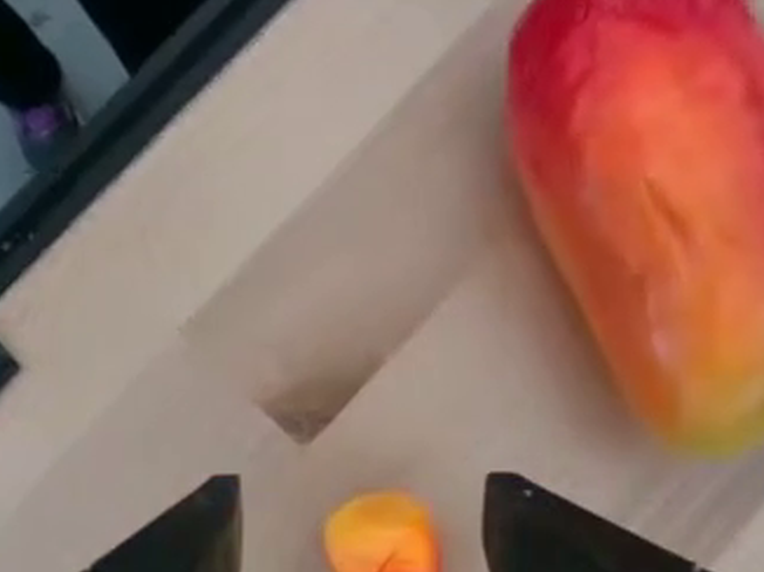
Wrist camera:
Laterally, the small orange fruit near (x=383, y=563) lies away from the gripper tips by 1 centimeter to the right.
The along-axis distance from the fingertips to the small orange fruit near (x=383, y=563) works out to 5 centimeters.
